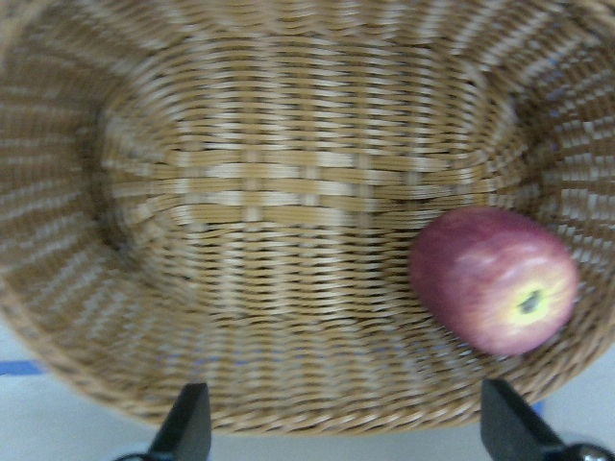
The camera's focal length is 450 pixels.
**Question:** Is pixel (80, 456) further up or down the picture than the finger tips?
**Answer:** down

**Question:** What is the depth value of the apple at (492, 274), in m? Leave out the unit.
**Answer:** 0.219

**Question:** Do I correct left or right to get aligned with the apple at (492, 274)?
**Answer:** right

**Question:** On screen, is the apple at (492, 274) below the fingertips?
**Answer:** no

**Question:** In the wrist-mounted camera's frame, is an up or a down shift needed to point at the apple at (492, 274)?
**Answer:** up

